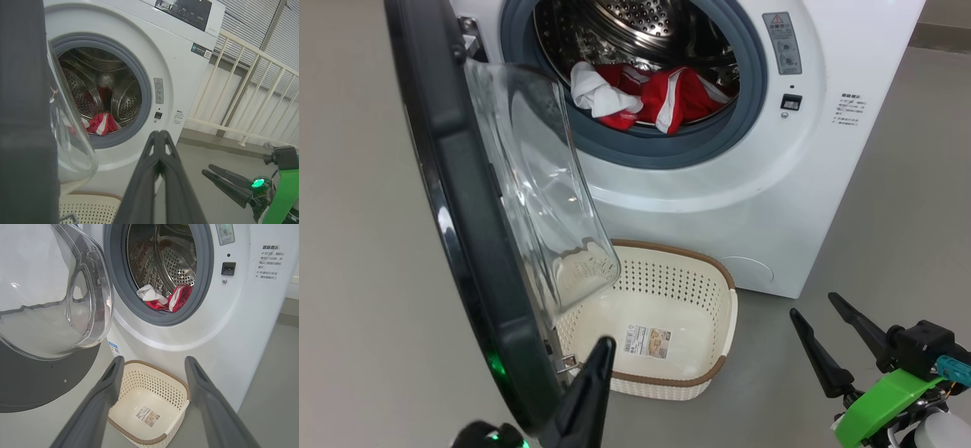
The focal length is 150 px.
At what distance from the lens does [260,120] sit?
4.812 feet

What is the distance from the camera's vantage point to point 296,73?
1343 mm

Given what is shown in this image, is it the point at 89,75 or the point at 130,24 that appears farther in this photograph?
the point at 89,75

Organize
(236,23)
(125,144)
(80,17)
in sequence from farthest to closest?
(236,23), (125,144), (80,17)

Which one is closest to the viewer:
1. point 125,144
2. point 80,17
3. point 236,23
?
point 80,17

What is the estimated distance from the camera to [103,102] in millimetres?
728

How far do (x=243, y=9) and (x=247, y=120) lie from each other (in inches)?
40.99

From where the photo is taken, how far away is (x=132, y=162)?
51.1cm

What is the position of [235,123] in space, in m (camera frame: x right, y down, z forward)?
(0.909, 0.127, 1.507)

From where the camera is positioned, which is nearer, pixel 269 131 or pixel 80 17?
pixel 80 17

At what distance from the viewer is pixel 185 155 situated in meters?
1.16

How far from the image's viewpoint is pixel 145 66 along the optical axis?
42.0cm

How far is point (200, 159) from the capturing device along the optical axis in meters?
1.18

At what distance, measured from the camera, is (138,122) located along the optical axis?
1.578 ft

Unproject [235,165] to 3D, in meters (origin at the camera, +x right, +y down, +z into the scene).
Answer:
(0.721, 0.451, 1.197)

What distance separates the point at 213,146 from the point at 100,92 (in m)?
1.17

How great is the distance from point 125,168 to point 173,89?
307 mm

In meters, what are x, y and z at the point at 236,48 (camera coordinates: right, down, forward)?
(0.761, -0.561, 1.237)

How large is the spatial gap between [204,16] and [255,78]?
1290 millimetres

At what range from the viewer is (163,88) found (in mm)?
451

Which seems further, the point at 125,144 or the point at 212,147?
the point at 212,147

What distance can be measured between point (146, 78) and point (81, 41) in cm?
18.3

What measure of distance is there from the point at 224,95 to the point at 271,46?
0.65 metres
